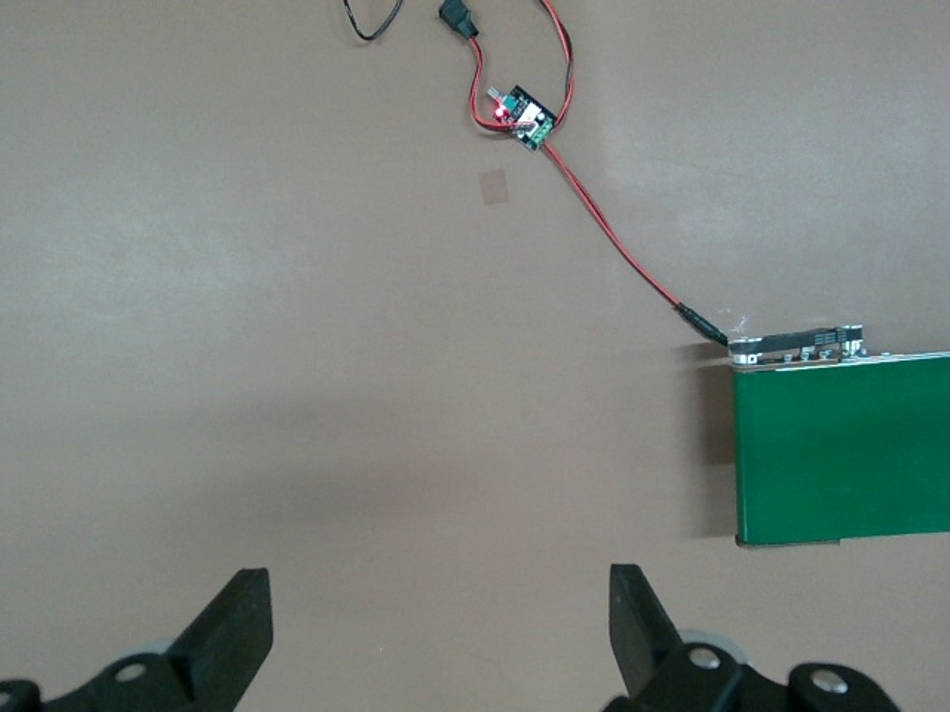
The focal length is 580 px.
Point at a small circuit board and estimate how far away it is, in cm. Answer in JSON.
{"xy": [520, 107], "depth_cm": 50.6}
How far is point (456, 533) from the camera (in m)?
0.565
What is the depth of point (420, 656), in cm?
58.2
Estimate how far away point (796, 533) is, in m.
0.478
